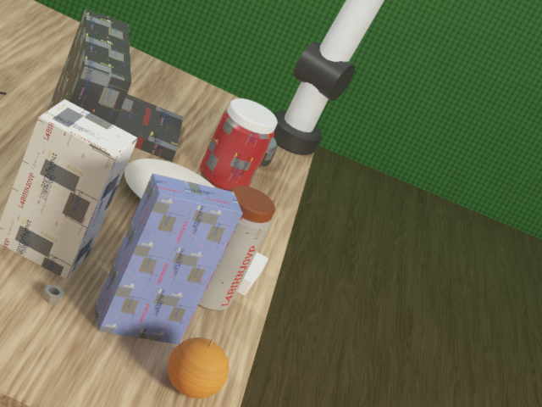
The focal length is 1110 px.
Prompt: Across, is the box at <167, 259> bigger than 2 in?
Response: Yes.

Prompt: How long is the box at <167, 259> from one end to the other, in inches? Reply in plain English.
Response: Looks like 7.3 in.

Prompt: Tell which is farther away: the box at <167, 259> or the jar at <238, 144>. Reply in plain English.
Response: Farther: the jar

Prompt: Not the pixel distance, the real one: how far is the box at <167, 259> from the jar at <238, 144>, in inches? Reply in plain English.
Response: They're about 16.3 in apart.

